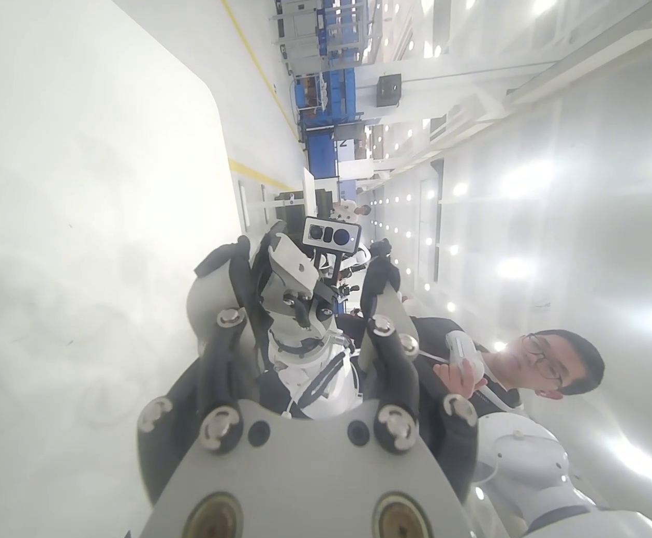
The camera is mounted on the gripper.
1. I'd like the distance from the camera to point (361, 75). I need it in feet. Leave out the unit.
15.5
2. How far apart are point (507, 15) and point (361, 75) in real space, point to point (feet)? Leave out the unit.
8.4
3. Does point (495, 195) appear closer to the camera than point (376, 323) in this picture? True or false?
False.
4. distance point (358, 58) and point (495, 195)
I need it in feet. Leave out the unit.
12.9
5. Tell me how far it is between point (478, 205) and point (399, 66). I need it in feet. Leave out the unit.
10.9
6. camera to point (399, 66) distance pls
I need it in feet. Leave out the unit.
15.3
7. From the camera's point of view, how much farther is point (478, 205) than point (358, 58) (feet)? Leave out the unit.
3.1
